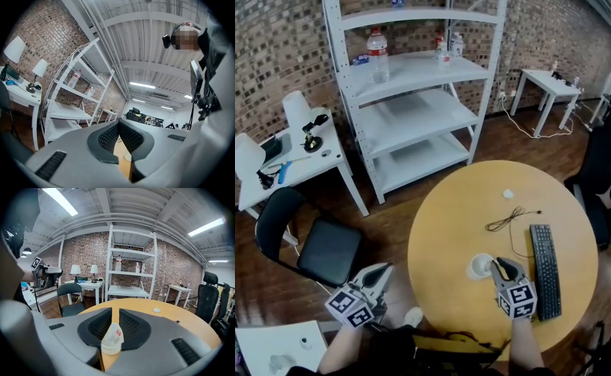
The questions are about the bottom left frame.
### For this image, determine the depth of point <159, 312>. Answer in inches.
13.0 in

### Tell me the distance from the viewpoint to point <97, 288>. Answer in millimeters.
953 mm

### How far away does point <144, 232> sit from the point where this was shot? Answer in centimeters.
129.7 cm

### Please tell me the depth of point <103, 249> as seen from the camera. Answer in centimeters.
150.2 cm

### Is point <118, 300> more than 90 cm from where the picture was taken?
No

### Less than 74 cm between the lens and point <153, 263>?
No

